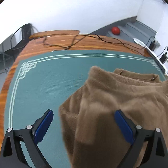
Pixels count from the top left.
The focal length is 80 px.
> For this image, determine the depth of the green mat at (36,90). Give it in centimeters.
18.9
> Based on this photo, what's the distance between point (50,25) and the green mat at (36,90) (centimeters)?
168.1
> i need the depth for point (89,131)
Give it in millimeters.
109
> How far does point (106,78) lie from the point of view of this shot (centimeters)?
15.1
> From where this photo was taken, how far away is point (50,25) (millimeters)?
1193
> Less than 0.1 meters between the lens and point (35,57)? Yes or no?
No.
